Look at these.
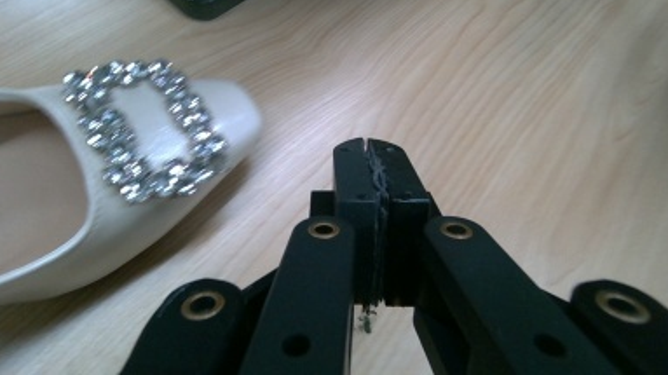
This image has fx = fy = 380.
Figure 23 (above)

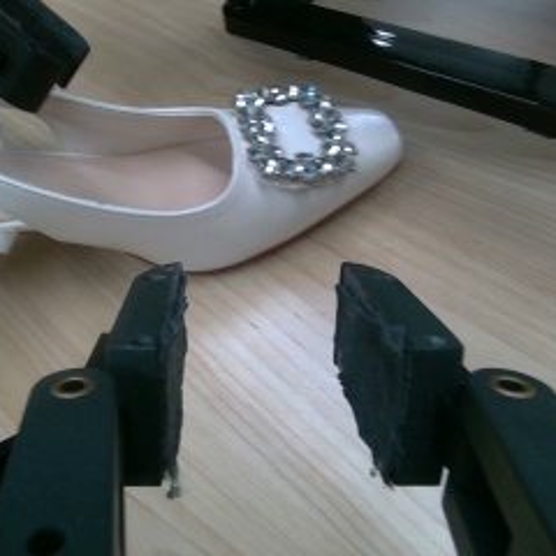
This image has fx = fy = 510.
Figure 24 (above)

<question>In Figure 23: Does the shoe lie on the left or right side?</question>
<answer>left</answer>
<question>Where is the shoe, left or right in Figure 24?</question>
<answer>left</answer>
